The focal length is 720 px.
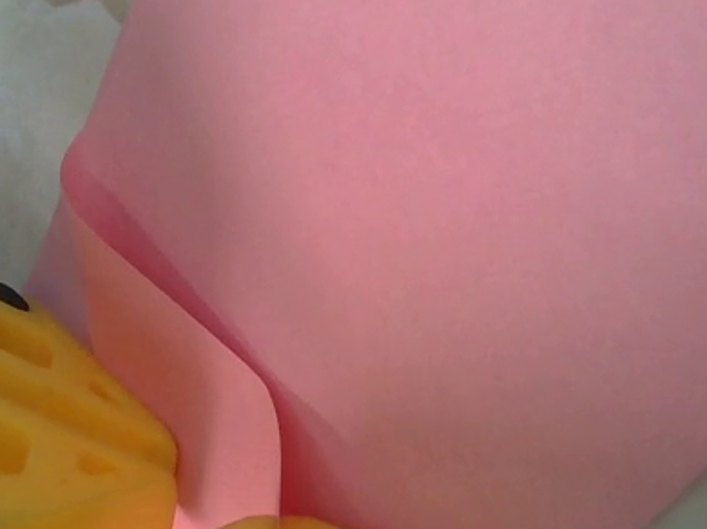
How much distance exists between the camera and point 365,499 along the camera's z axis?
87 mm

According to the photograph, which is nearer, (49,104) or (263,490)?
(263,490)

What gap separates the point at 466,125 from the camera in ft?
0.254

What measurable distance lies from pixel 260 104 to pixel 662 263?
52 millimetres

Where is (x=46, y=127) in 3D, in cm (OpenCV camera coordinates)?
(-5.4, -2.4, 12.1)

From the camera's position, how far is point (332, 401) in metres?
0.089

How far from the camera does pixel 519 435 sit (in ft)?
0.249

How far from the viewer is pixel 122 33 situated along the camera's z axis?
0.108m

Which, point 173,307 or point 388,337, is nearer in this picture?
point 388,337

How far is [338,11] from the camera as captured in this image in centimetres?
8.6

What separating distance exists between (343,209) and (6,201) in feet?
0.257

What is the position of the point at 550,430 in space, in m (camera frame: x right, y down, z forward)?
(0.020, 0.017, 0.074)

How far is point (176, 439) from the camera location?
0.345 ft

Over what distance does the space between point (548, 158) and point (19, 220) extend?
0.324ft

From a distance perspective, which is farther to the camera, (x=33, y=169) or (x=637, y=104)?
(x=33, y=169)

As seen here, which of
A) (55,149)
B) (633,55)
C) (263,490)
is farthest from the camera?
(55,149)

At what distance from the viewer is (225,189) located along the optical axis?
98mm

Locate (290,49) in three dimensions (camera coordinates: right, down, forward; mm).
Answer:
(-8, -27, 90)

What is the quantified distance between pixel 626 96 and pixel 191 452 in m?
0.074

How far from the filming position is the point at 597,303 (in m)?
0.071

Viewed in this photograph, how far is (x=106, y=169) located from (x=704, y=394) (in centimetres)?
8.9

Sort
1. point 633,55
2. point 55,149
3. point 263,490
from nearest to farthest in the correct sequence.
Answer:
point 633,55 → point 263,490 → point 55,149
